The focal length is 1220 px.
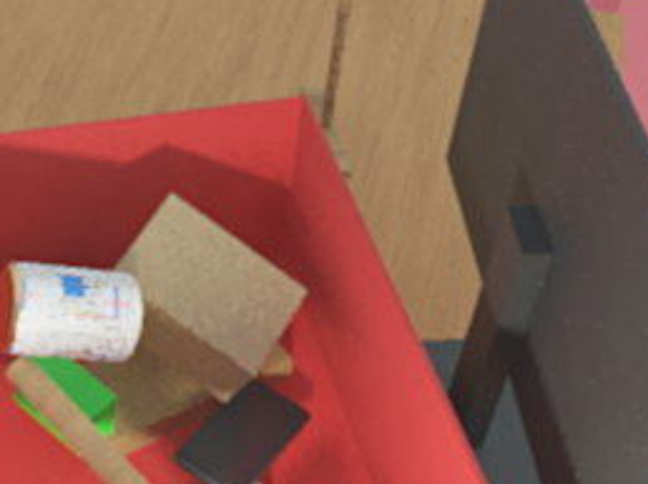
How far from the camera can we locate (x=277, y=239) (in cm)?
131.2

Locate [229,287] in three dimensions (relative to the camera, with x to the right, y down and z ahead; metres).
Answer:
(-0.083, 0.040, 1.078)

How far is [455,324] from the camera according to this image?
1.29m

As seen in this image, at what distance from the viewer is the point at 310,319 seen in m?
1.26

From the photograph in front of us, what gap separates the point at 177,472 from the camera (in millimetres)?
1120

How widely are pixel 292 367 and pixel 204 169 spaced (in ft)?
0.71

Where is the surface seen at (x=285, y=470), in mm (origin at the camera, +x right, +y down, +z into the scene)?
(-36, 214, 1137)

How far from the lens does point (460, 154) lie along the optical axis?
1236mm

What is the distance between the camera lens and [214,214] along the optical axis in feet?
4.12

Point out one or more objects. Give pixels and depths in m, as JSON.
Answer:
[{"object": "can", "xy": [66, 312], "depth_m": 0.954}]

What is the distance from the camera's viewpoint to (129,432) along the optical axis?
1.11 metres

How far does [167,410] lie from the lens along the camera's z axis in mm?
1131
